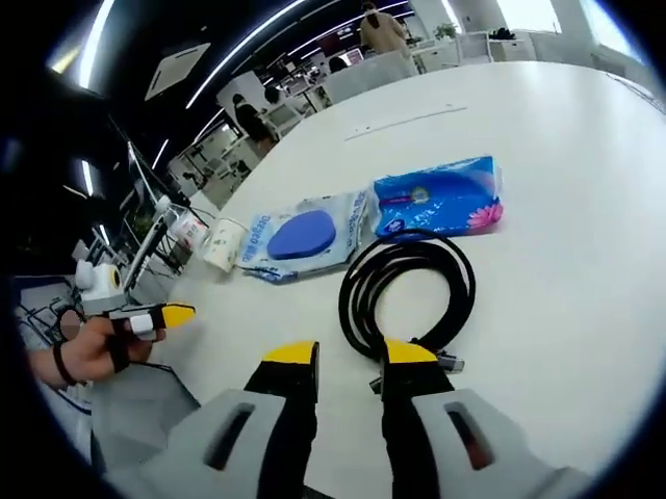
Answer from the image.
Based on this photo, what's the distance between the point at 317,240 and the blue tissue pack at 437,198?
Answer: approx 141 mm
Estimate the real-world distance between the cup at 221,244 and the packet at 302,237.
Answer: My estimate is 150 mm.
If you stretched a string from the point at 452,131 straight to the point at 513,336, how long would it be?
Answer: Just about 316 mm.
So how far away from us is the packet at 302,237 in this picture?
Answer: About 274 mm from the camera.
